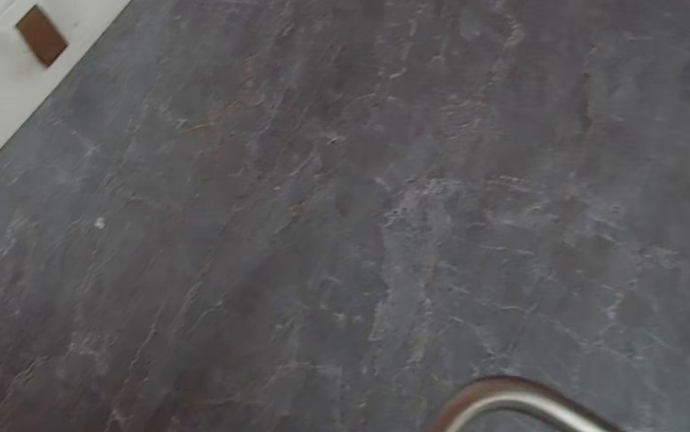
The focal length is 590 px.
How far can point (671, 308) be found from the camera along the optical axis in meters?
0.343

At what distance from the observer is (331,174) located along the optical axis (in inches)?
14.49

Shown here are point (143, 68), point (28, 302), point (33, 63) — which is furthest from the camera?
point (143, 68)

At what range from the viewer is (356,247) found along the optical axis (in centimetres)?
35.1

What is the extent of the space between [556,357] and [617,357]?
0.092ft

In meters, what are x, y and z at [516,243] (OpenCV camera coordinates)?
(0.089, 0.011, 0.354)

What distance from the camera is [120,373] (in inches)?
12.71

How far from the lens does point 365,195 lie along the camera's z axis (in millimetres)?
363

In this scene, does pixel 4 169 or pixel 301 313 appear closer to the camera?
pixel 301 313

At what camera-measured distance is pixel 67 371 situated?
32.2 cm

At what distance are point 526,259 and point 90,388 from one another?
24.5 cm

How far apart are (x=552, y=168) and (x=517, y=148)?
0.83 inches

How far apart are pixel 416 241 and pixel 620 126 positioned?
0.138 meters

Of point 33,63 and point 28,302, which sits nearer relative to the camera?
point 28,302

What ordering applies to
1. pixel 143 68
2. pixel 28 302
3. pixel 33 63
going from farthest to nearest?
1. pixel 143 68
2. pixel 33 63
3. pixel 28 302

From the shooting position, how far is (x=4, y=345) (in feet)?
1.070

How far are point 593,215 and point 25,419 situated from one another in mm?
326

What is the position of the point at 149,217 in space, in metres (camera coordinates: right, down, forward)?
(-0.122, 0.001, 0.356)

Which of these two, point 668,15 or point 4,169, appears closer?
point 4,169

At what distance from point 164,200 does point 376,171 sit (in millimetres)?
131

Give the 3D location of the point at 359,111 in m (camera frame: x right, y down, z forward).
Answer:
(0.007, -0.064, 0.384)

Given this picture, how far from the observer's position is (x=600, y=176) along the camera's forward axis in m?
0.370

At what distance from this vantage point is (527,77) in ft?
1.294
